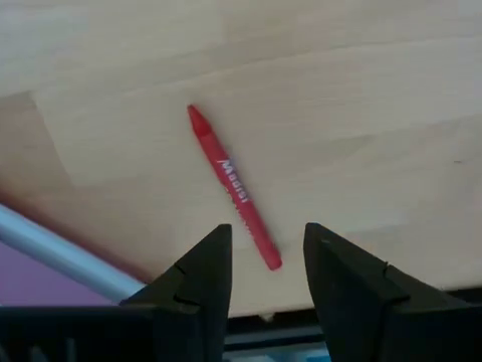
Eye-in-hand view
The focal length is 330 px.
(1) Which direction along each gripper axis, and how far, to get the fingertips on the thin bright red wax crayon?
Solution: 1.1 centimeters left, then 0.1 centimeters up, then 4.6 centimeters forward
